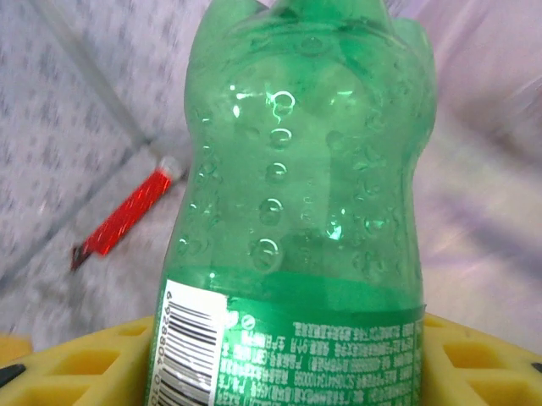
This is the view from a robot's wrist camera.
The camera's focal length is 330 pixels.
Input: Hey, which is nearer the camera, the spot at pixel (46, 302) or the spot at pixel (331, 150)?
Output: spot at pixel (331, 150)
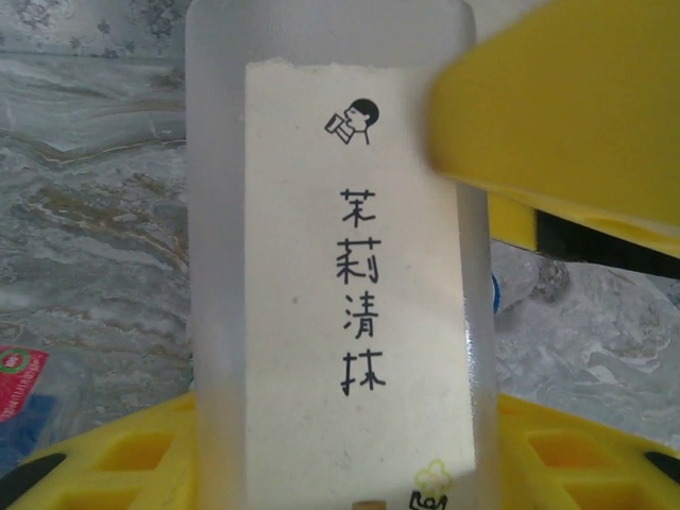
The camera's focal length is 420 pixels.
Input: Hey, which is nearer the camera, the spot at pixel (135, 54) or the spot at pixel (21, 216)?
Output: spot at pixel (21, 216)
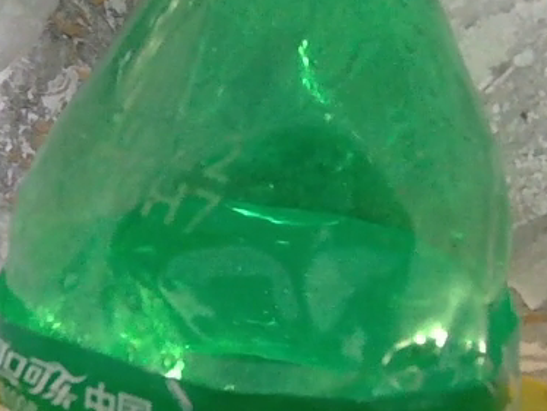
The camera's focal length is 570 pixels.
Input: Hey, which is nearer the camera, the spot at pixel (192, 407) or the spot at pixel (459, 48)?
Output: spot at pixel (192, 407)
